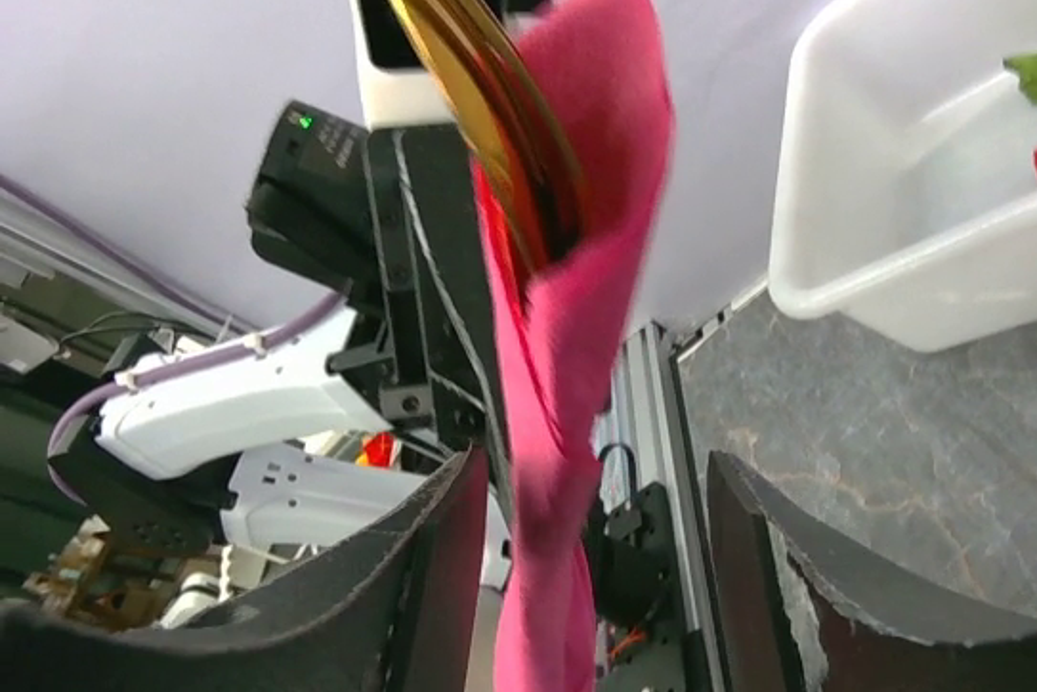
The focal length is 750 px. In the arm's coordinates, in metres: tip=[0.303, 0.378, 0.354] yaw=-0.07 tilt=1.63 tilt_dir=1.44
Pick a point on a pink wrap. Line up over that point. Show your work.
Pink wrap: pixel (592, 56)
Spot straight below the gripper: (598, 469)
Offset right in the image ≈ 0.052 m
Offset up in the image ≈ 0.023 m
Image right, in the arm's axes = (cos(yaw), sin(yaw)) = (cos(-0.07), sin(-0.07)) = (0.998, -0.070)
Image up, in the arm's axes = (-sin(yaw), cos(yaw)) = (0.070, 0.998)
Move = offset right * image right + offset up * image up = 0.052 * (0.998, -0.070) + 0.023 * (0.070, 0.998) = (0.054, 0.019) m
Target = tip + move = (0.303, 0.378) + (0.054, 0.019) = (0.357, 0.397) m
Length of the move = sqrt(0.054^2 + 0.019^2) = 0.057 m
Lined up already (within 0.02 m)? 0.057 >= 0.02, so no
